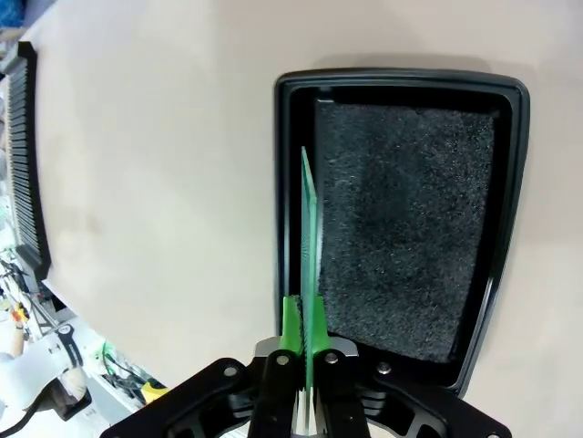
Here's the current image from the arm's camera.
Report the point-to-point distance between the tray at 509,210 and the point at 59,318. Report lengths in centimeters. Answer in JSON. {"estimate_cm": 287.6}
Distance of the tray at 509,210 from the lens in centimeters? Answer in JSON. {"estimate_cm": 13.6}
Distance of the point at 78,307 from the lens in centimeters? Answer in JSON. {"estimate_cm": 52.3}
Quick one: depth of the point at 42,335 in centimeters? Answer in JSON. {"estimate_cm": 152.3}
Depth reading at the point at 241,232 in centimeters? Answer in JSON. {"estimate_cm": 26.0}
